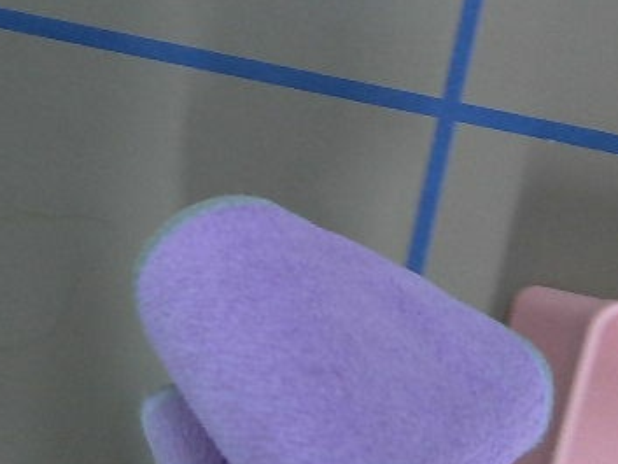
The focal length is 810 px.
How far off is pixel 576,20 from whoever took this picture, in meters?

0.422 meters

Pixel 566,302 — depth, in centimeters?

37.1 centimeters

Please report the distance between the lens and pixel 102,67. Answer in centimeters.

39.3 centimeters

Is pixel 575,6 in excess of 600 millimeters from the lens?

No

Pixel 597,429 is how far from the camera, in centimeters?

44.5 centimeters

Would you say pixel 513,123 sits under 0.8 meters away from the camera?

Yes

